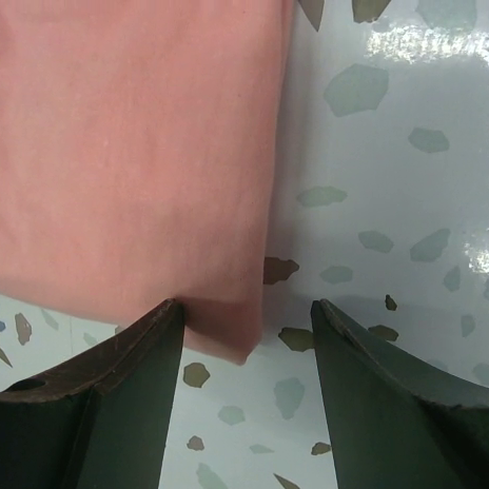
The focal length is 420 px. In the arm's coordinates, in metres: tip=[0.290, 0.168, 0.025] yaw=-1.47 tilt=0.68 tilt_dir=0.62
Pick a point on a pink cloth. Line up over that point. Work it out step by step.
Pink cloth: at (90, 137)
Going straight down, the gripper lands at: (247, 308)
Offset right in the image ~ -0.060 m
Offset up in the image ~ 0.059 m
Image right, in the arm's axes = (cos(yaw), sin(yaw)) = (cos(-1.47), sin(-1.47)) = (0.101, -0.995)
Image up, in the arm's axes = (-sin(yaw), cos(yaw)) = (0.995, 0.101)
Move = offset right * image right + offset up * image up = -0.060 * (0.101, -0.995) + 0.059 * (0.995, 0.101) = (0.053, 0.066) m
New position = tip + move = (0.290, 0.168) + (0.053, 0.066) = (0.343, 0.234) m
Length of the move = sqrt(0.053**2 + 0.066**2) = 0.085 m
Already lined up (within 0.02 m)? 0.085 >= 0.02, so no
